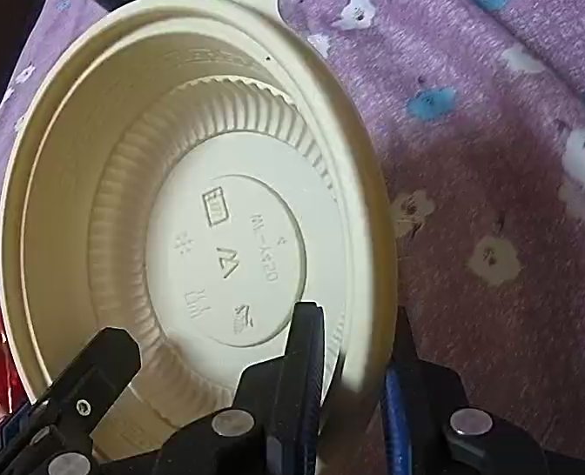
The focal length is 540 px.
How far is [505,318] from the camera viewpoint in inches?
6.20

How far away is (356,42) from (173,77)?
4.36 inches

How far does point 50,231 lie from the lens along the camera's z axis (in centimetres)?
17.5

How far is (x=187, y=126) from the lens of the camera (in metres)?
0.172

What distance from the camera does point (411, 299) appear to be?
18.1 cm

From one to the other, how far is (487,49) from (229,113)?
92 mm

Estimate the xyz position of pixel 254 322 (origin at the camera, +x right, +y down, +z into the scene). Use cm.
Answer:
(-1.2, 2.6, 16.6)

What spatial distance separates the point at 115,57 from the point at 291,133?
0.195ft

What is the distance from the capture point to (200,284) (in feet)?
0.576

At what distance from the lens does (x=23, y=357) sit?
16.0cm

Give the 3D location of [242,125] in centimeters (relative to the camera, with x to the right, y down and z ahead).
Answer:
(-1.6, -3.5, 16.4)

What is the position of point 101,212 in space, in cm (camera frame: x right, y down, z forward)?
(-6.9, -0.8, 18.4)

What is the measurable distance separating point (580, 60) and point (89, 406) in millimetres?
202

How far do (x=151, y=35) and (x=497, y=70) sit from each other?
0.114 metres

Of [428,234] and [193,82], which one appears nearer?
[193,82]

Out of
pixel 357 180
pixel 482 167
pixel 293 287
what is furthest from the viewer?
pixel 482 167

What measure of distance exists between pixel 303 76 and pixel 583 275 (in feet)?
0.347

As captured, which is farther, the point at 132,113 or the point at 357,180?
the point at 132,113

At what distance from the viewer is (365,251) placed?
0.324 feet

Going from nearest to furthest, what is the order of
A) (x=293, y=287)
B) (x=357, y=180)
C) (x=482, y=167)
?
1. (x=357, y=180)
2. (x=293, y=287)
3. (x=482, y=167)

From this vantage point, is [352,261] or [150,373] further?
[150,373]

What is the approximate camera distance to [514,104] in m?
0.178

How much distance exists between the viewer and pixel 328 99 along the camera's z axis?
10.4 centimetres
